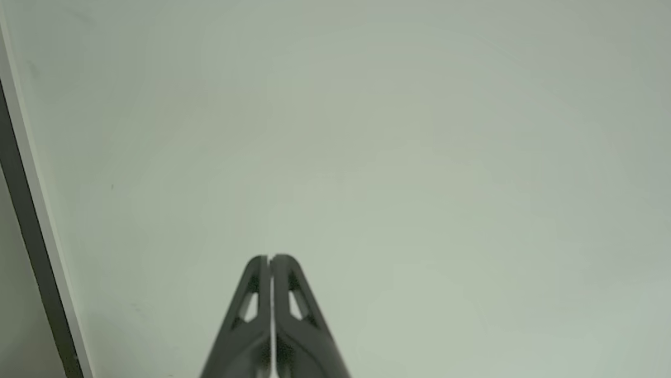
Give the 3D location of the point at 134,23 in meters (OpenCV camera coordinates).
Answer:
(-0.302, -0.253, 0.591)

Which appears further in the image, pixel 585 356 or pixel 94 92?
pixel 585 356

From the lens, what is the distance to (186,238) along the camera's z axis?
73.2cm

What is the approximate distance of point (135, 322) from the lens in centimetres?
78.8

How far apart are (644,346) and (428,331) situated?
485mm

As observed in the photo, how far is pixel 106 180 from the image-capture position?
0.670 meters

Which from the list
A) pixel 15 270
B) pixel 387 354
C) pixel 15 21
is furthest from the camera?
pixel 387 354

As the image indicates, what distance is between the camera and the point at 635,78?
2.367 ft

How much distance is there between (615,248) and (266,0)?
2.547ft

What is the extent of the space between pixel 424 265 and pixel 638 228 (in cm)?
39.2

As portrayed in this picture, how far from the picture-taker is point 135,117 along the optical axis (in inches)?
25.20

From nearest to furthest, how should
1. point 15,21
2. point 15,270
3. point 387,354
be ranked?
point 15,21
point 15,270
point 387,354

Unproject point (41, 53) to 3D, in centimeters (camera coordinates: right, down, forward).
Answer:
(-46.0, -21.9, 58.3)

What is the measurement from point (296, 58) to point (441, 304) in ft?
1.850

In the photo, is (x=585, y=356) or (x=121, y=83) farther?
(x=585, y=356)

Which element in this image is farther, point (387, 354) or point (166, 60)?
point (387, 354)

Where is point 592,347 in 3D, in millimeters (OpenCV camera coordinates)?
(560, 350, 936)

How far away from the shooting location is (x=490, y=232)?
80.3 cm

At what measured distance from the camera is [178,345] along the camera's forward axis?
82.2 centimetres

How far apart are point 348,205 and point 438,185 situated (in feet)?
0.525

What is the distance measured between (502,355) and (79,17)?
3.433 feet

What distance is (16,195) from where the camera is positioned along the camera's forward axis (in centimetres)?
64.6

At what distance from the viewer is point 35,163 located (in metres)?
0.635
